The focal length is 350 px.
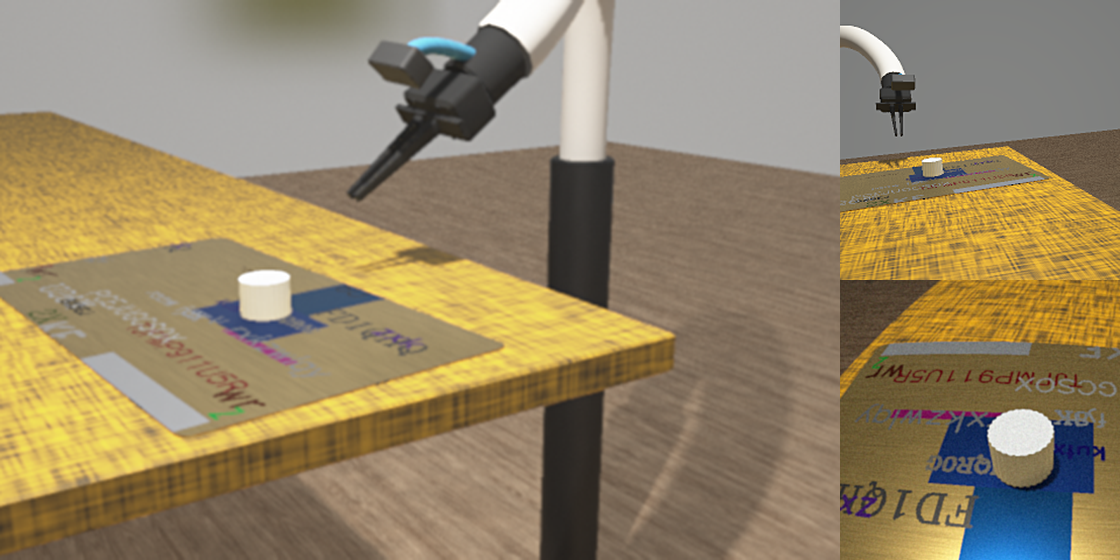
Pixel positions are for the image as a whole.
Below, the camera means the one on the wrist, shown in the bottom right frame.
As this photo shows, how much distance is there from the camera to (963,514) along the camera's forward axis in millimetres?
195

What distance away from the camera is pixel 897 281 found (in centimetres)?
258.8

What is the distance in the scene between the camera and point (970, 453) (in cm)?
22.8

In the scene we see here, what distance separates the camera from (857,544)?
191 mm

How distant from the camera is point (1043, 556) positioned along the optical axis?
168 millimetres

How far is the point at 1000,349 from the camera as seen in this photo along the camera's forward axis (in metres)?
0.319

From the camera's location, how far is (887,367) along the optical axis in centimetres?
32.4

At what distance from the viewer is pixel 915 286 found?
2425mm
